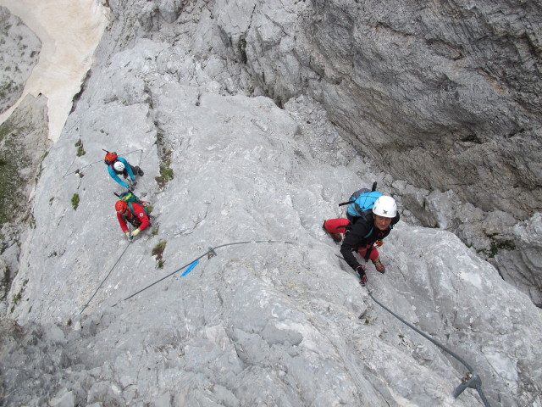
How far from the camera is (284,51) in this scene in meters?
16.5

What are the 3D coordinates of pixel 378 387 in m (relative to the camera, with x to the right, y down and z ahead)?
(1.73, 2.97, 5.53)

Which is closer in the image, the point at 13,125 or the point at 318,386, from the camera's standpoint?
the point at 318,386

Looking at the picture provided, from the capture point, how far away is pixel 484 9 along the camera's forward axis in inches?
392

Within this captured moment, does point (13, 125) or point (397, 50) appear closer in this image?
point (397, 50)

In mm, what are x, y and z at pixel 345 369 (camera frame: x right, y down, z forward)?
(1142, 2552, 5266)

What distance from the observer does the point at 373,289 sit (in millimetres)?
8234

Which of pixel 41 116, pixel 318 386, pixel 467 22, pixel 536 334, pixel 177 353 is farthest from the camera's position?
pixel 41 116

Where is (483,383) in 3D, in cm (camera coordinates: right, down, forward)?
(424, 360, 683)

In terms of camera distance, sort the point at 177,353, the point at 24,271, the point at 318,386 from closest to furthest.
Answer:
the point at 318,386 → the point at 177,353 → the point at 24,271

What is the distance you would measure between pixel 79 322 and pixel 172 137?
8059 millimetres

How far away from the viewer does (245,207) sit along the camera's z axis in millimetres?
10008

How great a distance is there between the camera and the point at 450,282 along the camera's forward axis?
8336 mm

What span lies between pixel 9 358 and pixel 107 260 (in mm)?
5042

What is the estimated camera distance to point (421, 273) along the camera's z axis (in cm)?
877

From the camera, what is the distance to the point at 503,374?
6844 millimetres

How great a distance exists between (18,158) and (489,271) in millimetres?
31089

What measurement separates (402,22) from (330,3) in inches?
136

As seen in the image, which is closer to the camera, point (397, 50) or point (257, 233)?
point (257, 233)

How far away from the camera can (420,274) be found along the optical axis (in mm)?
8758

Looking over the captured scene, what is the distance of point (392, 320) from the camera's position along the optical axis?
24.4 ft

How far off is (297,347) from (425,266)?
4928 mm

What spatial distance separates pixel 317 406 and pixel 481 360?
4357mm
